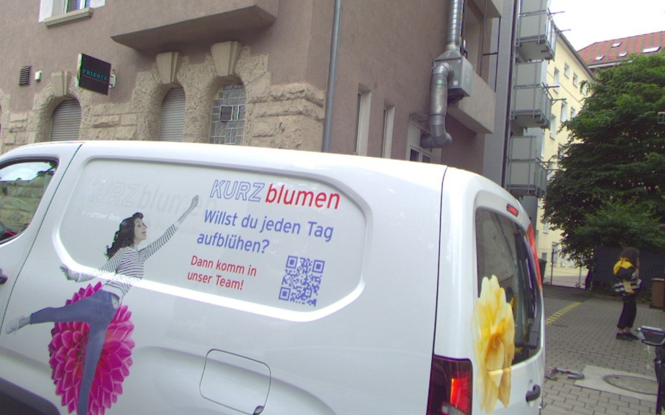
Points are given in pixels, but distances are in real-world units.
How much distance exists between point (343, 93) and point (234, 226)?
6.86 metres

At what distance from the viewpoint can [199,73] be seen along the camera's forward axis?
896cm

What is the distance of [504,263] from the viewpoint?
1755mm

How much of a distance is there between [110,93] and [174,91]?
162 cm

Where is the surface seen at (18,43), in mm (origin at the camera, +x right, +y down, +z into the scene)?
(-7614, -3828, 12503)

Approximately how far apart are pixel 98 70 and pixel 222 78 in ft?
9.83

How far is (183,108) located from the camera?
9.52m

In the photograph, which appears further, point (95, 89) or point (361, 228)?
point (95, 89)

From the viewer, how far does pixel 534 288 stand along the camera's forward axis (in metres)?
2.09

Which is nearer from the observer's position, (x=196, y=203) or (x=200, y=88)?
(x=196, y=203)

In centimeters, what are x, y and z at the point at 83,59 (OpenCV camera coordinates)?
(-475, -271, 983)

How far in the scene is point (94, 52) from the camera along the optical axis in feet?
35.4

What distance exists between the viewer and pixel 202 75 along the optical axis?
891 centimetres

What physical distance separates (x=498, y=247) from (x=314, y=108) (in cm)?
629

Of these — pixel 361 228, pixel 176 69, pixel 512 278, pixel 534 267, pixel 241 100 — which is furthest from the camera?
pixel 176 69

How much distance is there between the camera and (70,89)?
11117mm

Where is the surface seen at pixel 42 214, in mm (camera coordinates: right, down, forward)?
(-1418, 33, 2510)

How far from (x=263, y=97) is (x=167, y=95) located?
2.78 metres

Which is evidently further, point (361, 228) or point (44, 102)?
point (44, 102)

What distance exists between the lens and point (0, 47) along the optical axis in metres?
13.0

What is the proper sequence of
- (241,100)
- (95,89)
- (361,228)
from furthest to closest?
(95,89)
(241,100)
(361,228)

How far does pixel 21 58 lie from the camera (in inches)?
487

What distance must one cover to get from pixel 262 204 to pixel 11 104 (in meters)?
13.2
